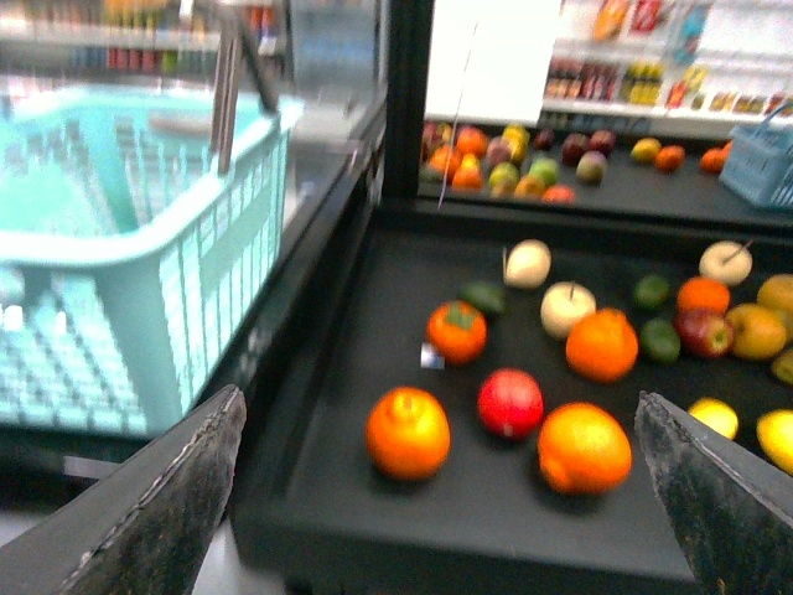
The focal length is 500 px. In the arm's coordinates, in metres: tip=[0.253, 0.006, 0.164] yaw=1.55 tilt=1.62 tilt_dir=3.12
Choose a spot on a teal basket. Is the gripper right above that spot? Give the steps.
Teal basket: pixel (136, 247)
Where the gripper would land: below the picture
Error right in the picture ≈ -0.147 m
Error up in the picture ≈ 0.167 m
Picture right, in the arm's axes = (cos(yaw), sin(yaw)) = (cos(1.55), sin(1.55)) = (0.021, 1.000)
Picture up, in the arm's axes = (-sin(yaw), cos(yaw)) = (-1.000, 0.021)
Move = error right * picture right + error up * picture up = -0.147 * (0.021, 1.000) + 0.167 * (-1.000, 0.021) = (-0.170, -0.143) m
Goal = tip + move = (0.253, 0.006) + (-0.170, -0.143) = (0.083, -0.137) m
Length of the move = sqrt((-0.170)^2 + (-0.143)^2) = 0.222 m
Lined up (within 0.02 m)? 0.222 >= 0.02, so no
